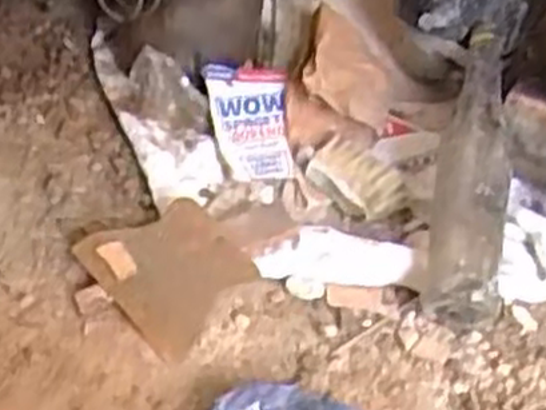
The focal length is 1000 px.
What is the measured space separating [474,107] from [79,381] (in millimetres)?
388

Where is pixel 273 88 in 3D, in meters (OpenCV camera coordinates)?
(0.000, -0.108, 0.943)

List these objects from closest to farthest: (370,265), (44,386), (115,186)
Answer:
(44,386) → (370,265) → (115,186)

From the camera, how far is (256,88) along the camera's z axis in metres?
0.943

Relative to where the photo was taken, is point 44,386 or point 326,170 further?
point 326,170

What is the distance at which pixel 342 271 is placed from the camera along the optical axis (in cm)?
81.0

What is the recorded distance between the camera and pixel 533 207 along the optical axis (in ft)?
2.906

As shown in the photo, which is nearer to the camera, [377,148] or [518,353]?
[518,353]

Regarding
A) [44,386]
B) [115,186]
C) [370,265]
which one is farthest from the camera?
[115,186]

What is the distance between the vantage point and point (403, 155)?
896 millimetres

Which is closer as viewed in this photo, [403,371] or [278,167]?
[403,371]

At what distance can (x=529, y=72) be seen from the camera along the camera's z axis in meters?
0.999

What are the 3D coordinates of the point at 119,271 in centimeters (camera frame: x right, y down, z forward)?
(-12.0, 5.2, 77.8)

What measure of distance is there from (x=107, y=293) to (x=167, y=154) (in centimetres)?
18.9

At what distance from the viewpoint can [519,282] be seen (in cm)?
81.9

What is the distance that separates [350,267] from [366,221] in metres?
0.061

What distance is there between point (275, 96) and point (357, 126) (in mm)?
84

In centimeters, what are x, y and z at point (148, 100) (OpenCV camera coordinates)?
(-11.5, -9.6, 93.1)

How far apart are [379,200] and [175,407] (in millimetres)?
262

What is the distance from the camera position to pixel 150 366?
73.8cm

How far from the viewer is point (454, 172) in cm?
82.0

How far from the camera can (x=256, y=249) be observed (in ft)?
2.664

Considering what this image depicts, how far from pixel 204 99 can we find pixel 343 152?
139 mm
